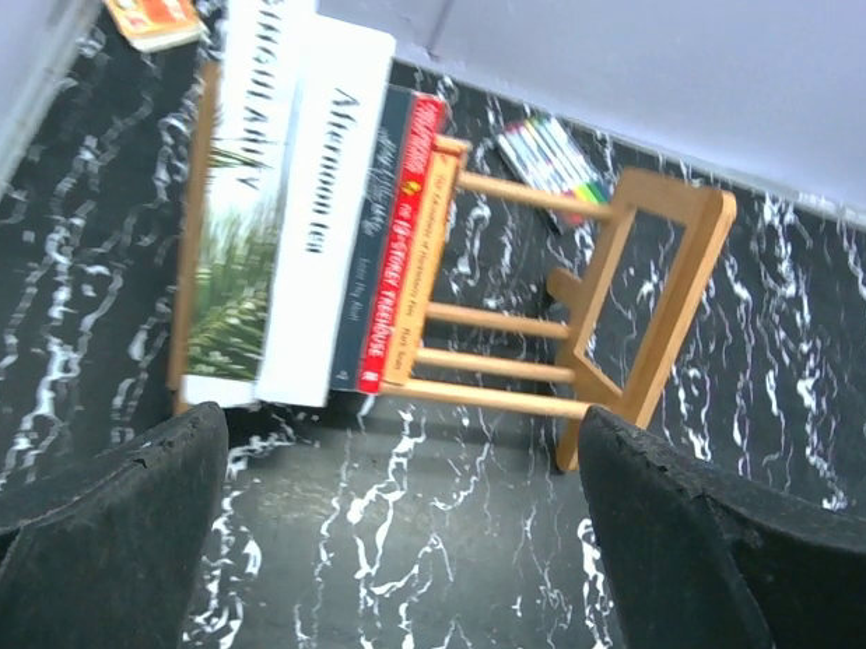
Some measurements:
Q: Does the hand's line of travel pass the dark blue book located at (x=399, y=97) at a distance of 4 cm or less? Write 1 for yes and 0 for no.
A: 0
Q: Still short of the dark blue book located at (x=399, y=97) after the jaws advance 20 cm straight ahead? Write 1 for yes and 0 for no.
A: 1
